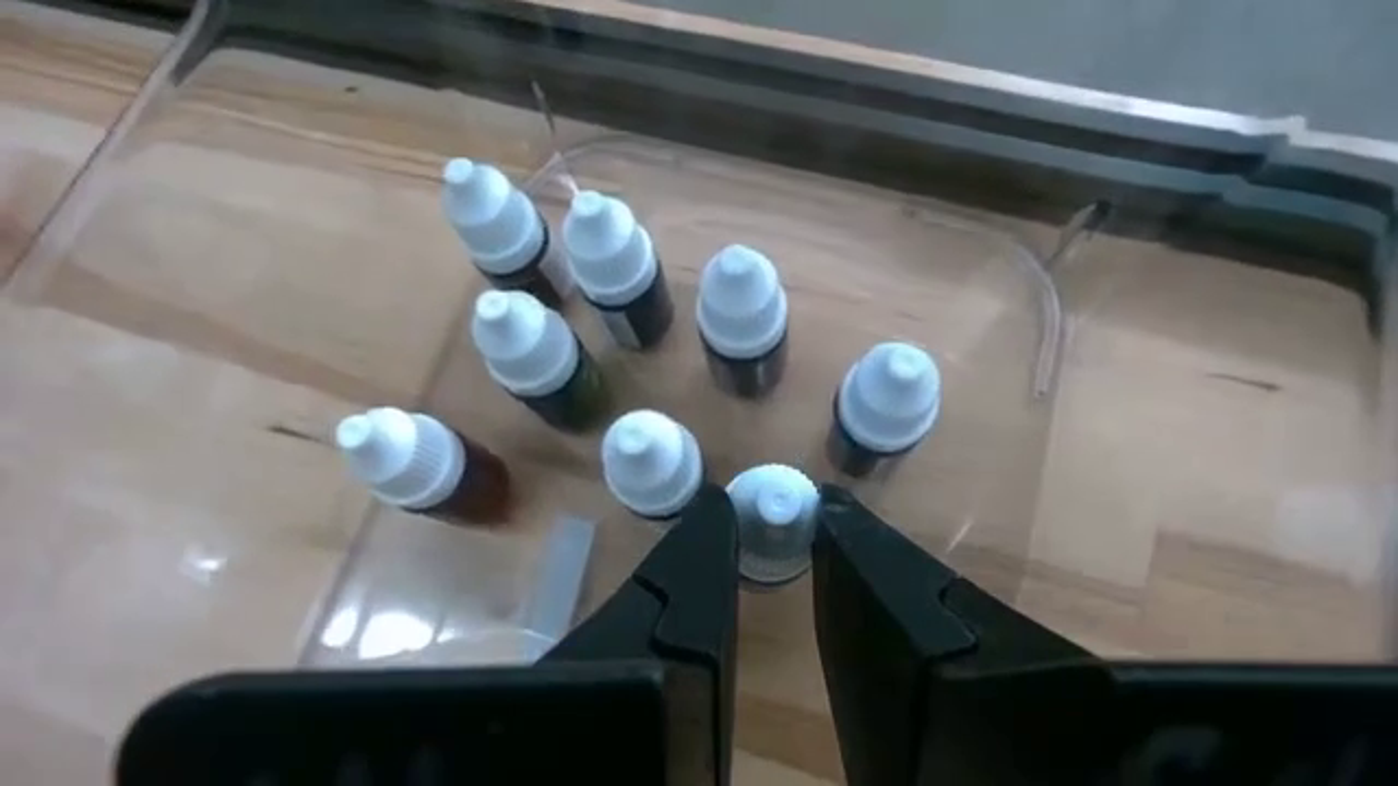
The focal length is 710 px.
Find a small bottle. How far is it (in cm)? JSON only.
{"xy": [429, 470], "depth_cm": 12.9}
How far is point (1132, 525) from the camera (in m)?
0.156
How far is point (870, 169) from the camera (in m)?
0.179
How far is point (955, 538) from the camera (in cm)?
15.7
